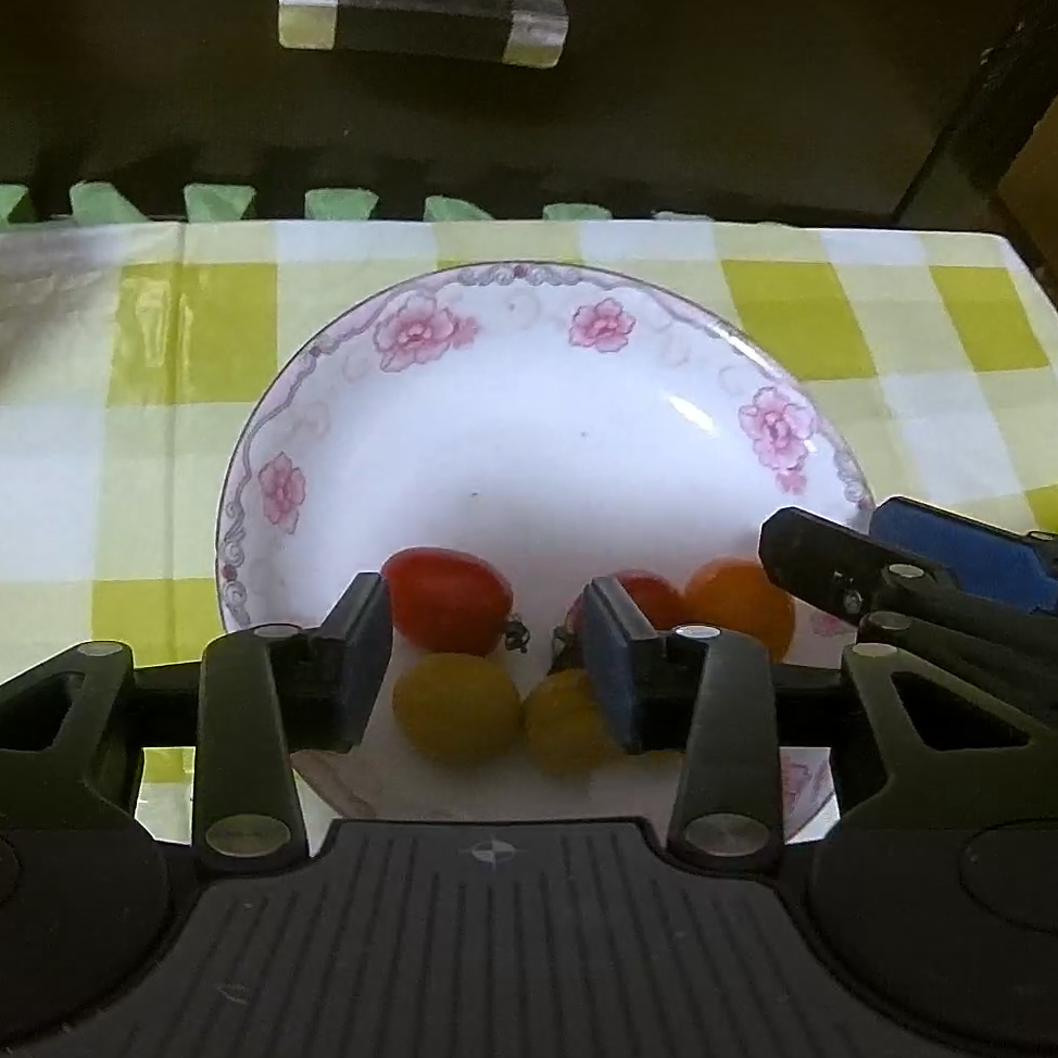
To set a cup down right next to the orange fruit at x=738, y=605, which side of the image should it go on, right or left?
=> Right.
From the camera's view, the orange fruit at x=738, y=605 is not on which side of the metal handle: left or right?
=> Left.
